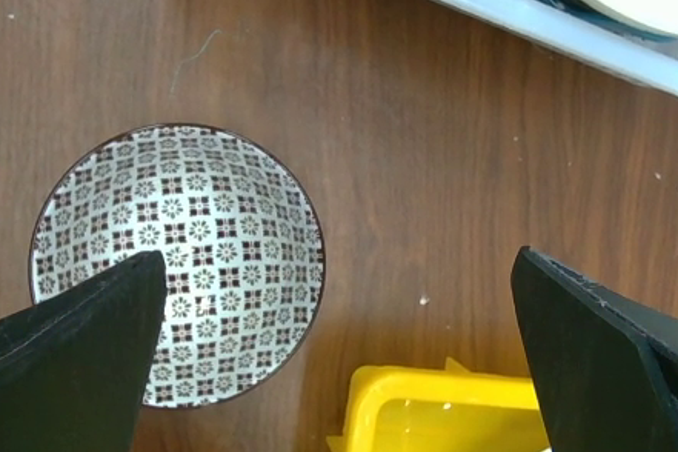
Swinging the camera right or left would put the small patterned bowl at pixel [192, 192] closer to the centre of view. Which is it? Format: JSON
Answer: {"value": "left"}
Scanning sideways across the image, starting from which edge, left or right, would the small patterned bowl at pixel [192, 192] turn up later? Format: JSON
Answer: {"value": "right"}
